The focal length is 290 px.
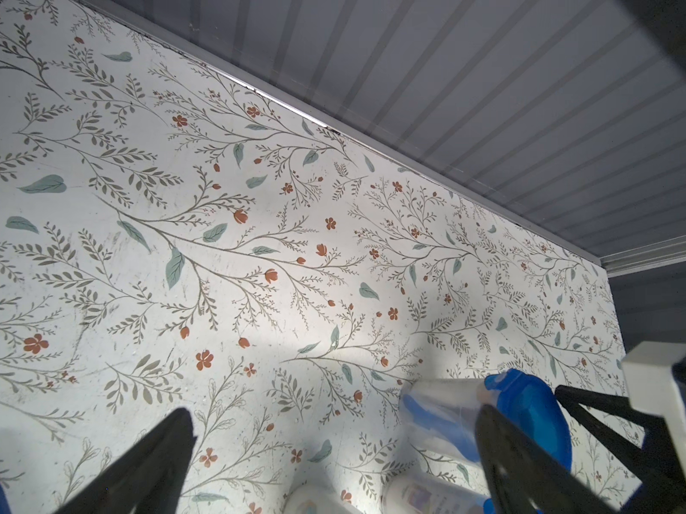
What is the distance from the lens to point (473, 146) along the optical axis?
19.74 inches

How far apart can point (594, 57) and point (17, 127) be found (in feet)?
2.058

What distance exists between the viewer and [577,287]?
628mm

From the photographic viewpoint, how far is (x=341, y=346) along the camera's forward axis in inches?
13.54

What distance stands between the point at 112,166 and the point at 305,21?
27.9 centimetres

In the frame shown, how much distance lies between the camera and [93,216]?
262mm

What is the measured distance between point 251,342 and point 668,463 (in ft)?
1.081

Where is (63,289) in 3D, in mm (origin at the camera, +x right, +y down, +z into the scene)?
(-243, 26, 237)

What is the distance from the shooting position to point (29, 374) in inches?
8.38

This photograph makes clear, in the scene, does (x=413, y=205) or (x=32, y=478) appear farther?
(x=413, y=205)

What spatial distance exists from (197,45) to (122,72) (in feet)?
0.396

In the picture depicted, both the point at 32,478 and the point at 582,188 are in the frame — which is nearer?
the point at 32,478

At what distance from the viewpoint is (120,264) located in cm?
26.1

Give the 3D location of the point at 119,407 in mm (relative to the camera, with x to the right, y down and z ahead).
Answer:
(-189, 119, 232)

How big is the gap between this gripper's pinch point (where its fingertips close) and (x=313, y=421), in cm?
23.9

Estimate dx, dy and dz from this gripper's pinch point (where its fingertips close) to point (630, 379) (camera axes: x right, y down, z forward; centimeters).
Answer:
(14.9, 0.7, 5.7)

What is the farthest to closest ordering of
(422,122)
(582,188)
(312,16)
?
(582,188), (422,122), (312,16)

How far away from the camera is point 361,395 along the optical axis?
33.7cm

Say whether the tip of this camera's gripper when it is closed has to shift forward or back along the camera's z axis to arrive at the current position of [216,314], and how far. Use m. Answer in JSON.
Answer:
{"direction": "forward", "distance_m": 0.193}

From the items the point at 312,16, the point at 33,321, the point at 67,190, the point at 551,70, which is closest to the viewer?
the point at 33,321

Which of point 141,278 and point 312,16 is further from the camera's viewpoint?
point 312,16

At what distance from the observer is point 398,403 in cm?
35.6

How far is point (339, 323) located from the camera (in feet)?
1.149

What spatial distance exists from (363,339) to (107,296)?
0.269m

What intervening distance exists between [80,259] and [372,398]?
32.6 cm

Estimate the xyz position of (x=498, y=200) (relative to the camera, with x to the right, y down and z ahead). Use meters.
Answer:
(0.319, -0.109, 0.610)

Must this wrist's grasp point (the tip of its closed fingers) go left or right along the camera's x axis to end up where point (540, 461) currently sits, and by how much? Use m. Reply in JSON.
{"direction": "right", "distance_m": 0.052}
